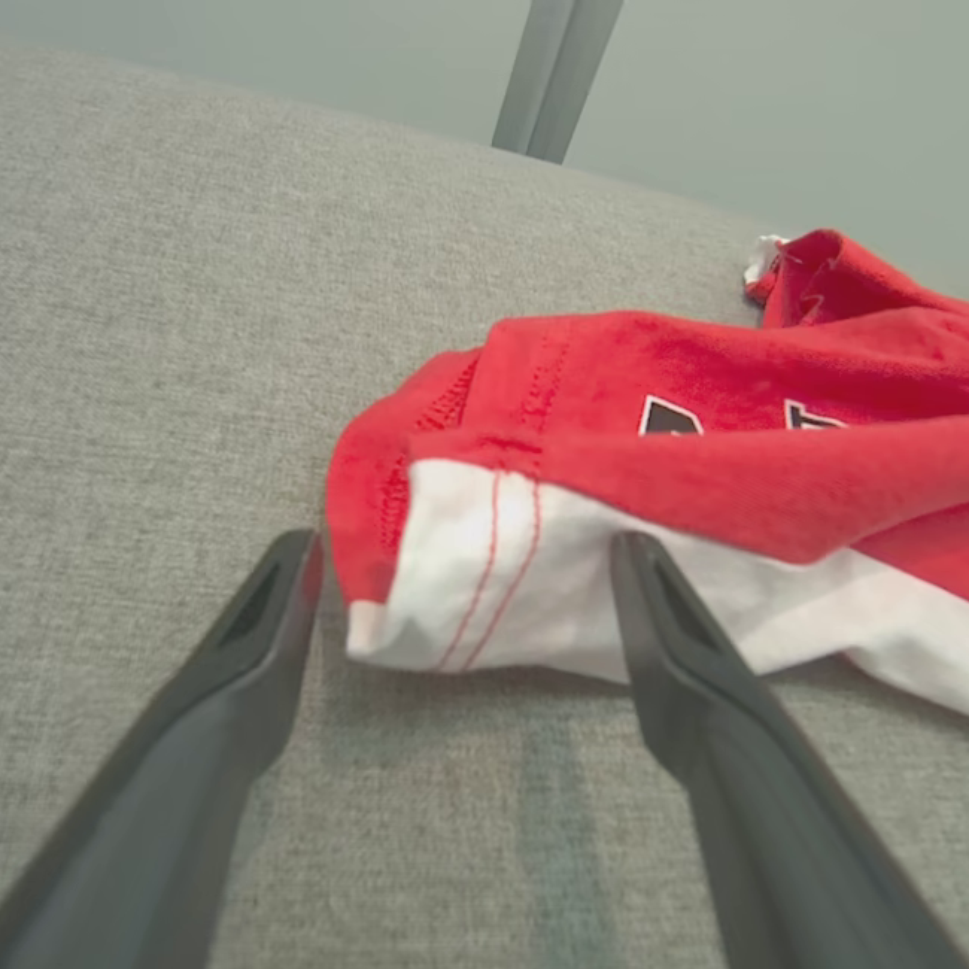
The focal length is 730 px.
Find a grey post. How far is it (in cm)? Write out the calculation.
Position in the image: (552, 75)
Endpoints: (514, 61), (592, 83)
Size in the image = sqrt((592 - 514)^2 + (83 - 61)^2) = 81 px
True size ≈ 6.8 cm
Depth = focal length * true size / size in the image = 730 * 6.8 / 81 = 61.3 cm
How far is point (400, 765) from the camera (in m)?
0.111
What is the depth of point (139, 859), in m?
0.062
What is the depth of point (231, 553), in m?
0.127
